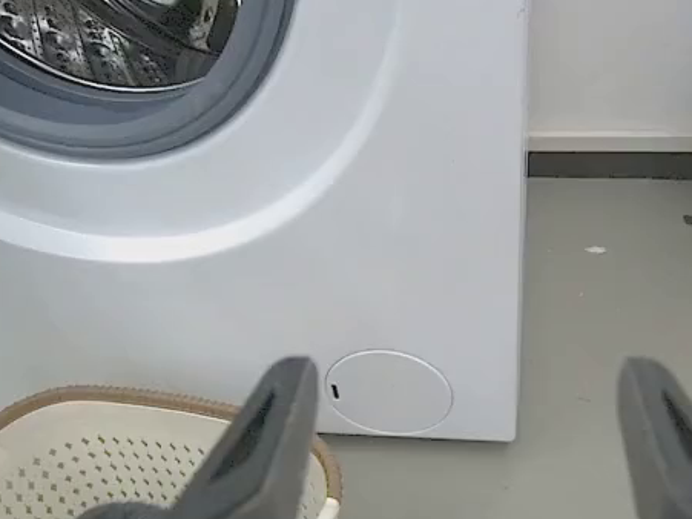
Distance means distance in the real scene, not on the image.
| est. distance the point at (x=447, y=366) to the point at (x=494, y=490) | 140 millimetres. |
| est. distance the point at (x=408, y=40) to the point at (x=63, y=271) | 346 millimetres. |
| est. distance the point at (x=206, y=235) to the point at (x=583, y=46) | 583 millimetres. |
| extra camera distance the point at (x=583, y=46) compared to the point at (x=206, y=235) | 339 millimetres. |
| the point at (x=494, y=490) z-depth | 661 millimetres. |
| depth of the point at (x=154, y=251) | 612 millimetres. |
| closest between the point at (x=447, y=366) and the point at (x=408, y=40) | The point at (x=408, y=40). |
